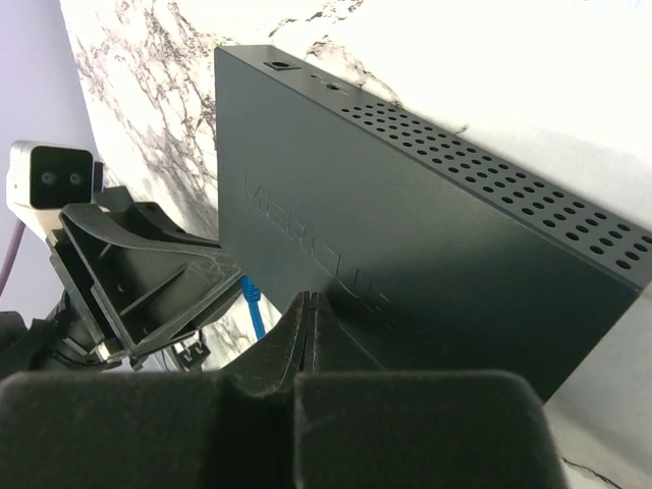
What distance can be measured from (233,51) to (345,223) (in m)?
0.083

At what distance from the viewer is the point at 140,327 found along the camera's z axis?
22.3 cm

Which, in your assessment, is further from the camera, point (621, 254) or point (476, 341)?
point (476, 341)

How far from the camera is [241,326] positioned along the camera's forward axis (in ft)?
0.995

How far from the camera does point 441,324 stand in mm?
108

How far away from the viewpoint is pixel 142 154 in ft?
1.196

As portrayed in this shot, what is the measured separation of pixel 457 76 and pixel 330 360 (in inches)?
3.23

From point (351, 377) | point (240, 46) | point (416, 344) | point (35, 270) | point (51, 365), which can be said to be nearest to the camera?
point (351, 377)

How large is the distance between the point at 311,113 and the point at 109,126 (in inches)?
15.50

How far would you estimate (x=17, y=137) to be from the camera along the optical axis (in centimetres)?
48.3

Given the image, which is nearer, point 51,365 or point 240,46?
point 240,46

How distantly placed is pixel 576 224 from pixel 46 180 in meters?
0.295

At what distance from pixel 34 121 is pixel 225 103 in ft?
1.526

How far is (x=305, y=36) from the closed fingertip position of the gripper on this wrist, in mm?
99

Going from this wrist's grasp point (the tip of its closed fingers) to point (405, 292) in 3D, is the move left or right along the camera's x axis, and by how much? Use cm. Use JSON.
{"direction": "right", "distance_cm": 2.8}

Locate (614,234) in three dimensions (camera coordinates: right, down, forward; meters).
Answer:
(0.060, -0.002, 0.084)

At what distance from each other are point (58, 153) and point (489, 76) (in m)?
0.270

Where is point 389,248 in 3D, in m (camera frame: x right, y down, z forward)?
(0.017, 0.000, 0.114)

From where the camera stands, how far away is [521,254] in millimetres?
85

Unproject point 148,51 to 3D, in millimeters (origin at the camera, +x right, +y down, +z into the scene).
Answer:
(-125, -135, 274)

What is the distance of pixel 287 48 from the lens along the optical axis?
0.523 ft

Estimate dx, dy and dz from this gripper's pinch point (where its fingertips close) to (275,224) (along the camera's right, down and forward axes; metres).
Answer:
(-0.015, -0.028, 0.011)

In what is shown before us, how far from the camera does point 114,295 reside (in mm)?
224

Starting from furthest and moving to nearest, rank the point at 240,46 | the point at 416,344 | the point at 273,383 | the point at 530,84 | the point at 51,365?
the point at 51,365 → the point at 240,46 → the point at 416,344 → the point at 530,84 → the point at 273,383

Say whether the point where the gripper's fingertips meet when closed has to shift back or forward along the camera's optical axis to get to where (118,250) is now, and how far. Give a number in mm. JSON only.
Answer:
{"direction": "forward", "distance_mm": 80}

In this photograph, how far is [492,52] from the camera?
0.099m

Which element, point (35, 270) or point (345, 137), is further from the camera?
point (35, 270)
